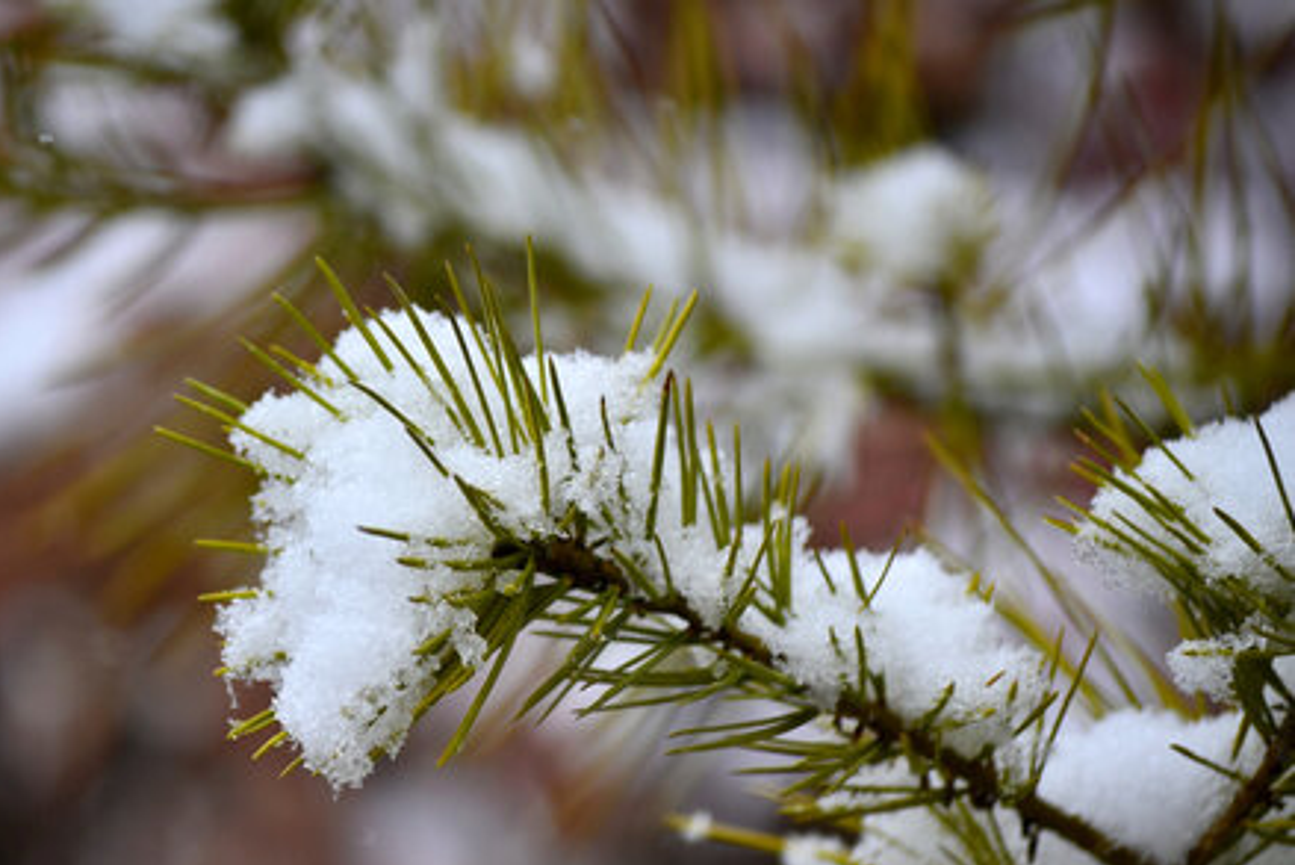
Question: Give me the depth of the clump of snow at 390,485. In m, please. No need to be exact.
Answer: The clump of snow at 390,485 sits about 0.23 m away.

